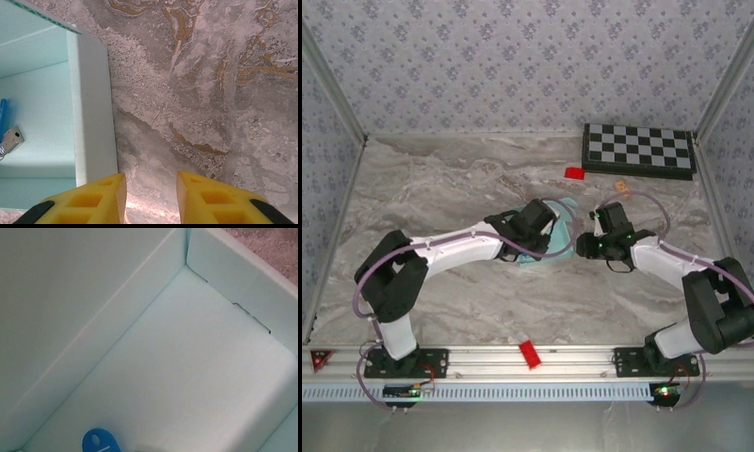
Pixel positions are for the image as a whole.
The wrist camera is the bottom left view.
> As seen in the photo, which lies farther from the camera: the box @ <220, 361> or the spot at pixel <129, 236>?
The box @ <220, 361> is deeper.
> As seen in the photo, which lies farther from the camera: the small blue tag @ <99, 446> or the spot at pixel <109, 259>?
The small blue tag @ <99, 446> is deeper.
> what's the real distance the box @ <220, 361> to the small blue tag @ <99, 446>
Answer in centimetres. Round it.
8 centimetres or so.
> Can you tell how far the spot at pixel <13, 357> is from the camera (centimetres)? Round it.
10 centimetres or so.
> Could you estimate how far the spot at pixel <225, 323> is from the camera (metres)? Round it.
Around 0.17 metres.
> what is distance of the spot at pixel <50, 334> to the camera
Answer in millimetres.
108 millimetres or so.
